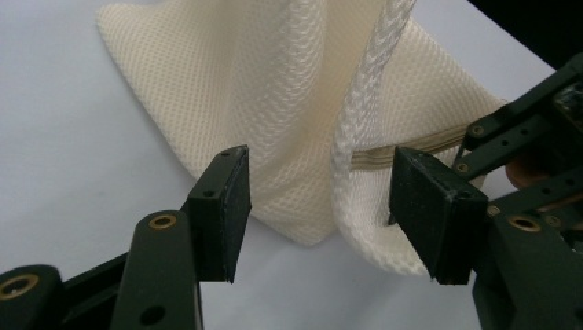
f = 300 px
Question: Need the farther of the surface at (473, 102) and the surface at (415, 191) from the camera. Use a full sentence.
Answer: Ranking the surface at (473, 102) and the surface at (415, 191) by depth, the farther comes out as the surface at (473, 102).

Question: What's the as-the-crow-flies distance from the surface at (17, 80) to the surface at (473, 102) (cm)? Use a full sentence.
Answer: The surface at (17, 80) and the surface at (473, 102) are 28.6 cm apart.

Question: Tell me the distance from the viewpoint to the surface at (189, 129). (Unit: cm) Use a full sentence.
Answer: The image puts the surface at (189, 129) at a depth of 20.5 cm.

